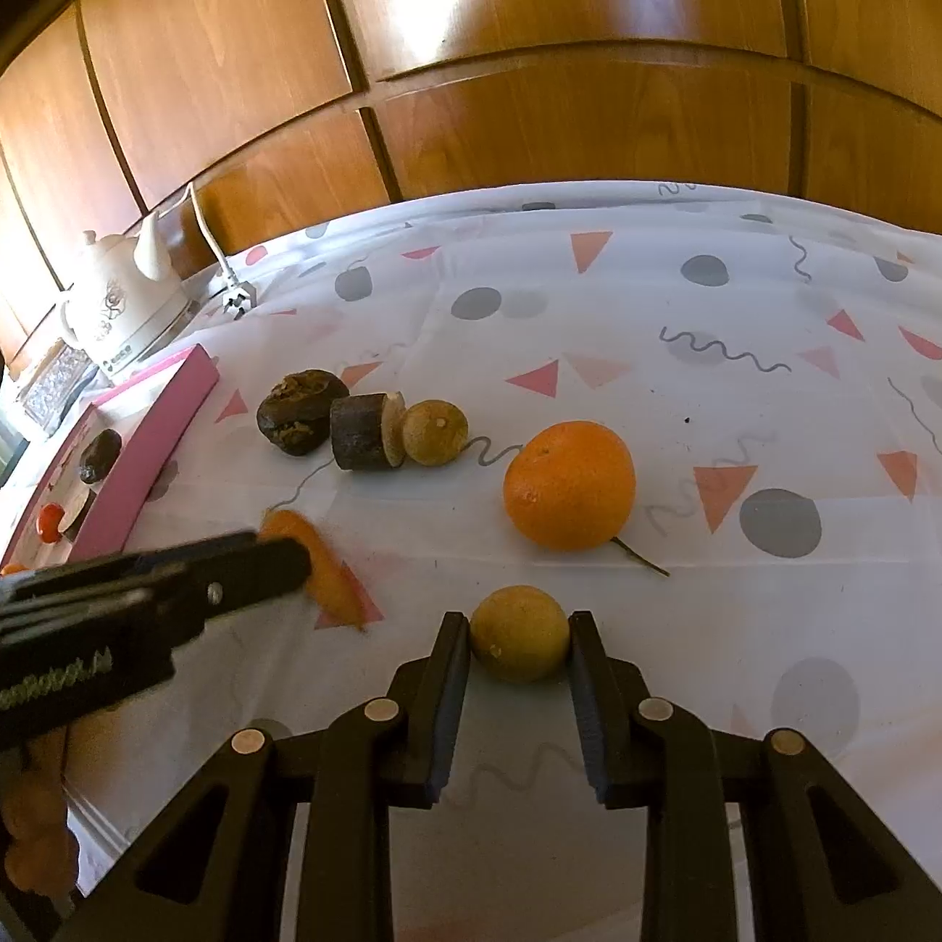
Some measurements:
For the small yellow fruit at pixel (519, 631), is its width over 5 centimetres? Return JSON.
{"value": false}

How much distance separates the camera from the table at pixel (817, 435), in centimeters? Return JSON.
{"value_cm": 15.0}

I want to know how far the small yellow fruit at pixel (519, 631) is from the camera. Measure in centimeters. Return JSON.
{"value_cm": 10.5}

